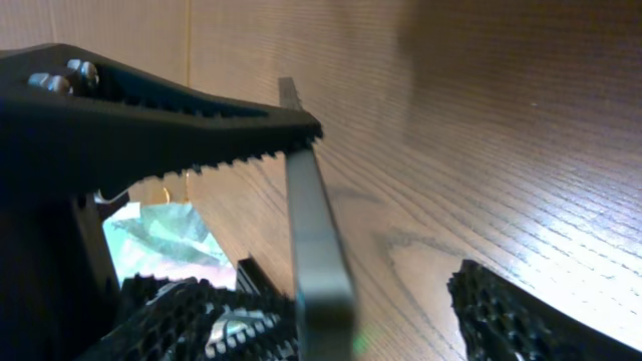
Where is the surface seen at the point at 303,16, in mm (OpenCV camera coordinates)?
(-15, -165, 329)

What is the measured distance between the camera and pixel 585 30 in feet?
0.49

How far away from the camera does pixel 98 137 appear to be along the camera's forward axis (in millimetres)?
59

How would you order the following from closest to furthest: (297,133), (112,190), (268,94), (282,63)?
(112,190) < (297,133) < (282,63) < (268,94)

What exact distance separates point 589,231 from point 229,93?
1.541 ft

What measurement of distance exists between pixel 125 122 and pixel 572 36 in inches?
7.58

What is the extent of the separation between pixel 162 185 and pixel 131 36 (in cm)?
31.1

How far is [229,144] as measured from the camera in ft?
0.25

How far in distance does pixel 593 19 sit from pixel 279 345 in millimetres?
197

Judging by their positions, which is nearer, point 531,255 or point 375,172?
point 531,255

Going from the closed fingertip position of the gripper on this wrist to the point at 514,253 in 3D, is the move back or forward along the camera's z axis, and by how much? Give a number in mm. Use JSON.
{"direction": "forward", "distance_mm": 91}

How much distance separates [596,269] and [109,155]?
0.20 meters

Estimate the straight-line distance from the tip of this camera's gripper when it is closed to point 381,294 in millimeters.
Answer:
201

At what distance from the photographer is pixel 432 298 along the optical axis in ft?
0.77

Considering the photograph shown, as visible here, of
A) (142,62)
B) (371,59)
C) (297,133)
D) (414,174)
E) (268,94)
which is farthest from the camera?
(142,62)

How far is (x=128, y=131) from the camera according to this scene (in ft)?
0.20

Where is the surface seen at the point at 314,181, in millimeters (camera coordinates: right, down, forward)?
(-1, 0, 77)

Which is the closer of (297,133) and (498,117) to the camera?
(297,133)

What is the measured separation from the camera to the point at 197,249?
0.87 meters

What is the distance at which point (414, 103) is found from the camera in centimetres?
23.1

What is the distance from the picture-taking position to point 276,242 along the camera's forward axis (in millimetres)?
426

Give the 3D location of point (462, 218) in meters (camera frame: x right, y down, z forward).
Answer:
(0.094, 0.025, 0.210)

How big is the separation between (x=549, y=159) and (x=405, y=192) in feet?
0.32

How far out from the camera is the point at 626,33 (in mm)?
139

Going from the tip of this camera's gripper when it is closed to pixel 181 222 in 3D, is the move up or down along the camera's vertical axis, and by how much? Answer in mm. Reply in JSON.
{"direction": "down", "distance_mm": 74}

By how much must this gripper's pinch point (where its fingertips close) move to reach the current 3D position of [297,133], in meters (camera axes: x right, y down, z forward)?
(-0.005, -0.047, -0.005)

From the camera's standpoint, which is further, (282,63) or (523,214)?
(282,63)
